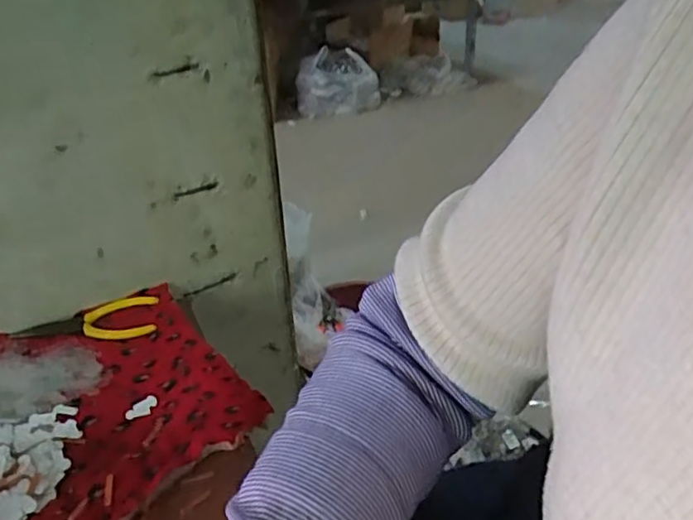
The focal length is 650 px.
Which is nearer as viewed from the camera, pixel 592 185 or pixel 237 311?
pixel 592 185

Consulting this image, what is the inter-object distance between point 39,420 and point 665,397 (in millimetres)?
406

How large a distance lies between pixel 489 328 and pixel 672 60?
14.8cm

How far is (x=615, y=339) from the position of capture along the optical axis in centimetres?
26.3

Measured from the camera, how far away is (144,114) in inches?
20.50

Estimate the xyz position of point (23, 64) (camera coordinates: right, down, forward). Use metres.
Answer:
(-0.247, -0.150, 0.488)

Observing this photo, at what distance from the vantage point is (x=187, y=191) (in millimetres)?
577

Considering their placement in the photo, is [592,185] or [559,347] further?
[559,347]

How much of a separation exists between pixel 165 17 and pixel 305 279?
1258 mm

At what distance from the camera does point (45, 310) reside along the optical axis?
0.560 meters

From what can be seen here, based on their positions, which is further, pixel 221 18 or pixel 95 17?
pixel 221 18

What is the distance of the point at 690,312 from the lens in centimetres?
22.8

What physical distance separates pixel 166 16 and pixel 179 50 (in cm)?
4.9

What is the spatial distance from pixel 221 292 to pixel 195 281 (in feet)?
0.105

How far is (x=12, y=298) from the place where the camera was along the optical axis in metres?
0.542

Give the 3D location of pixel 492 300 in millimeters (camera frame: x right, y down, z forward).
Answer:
(72, 20, 320)

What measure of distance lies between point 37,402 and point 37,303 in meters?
0.115

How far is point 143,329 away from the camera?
0.552 metres

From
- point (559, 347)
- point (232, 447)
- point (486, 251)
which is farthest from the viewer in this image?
point (232, 447)

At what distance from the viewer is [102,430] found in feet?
1.491

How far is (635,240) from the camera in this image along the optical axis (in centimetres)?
25.2

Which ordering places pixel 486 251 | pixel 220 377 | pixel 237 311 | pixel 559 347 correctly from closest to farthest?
pixel 559 347, pixel 486 251, pixel 220 377, pixel 237 311

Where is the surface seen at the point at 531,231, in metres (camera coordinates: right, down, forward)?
(0.084, -0.013, 0.296)
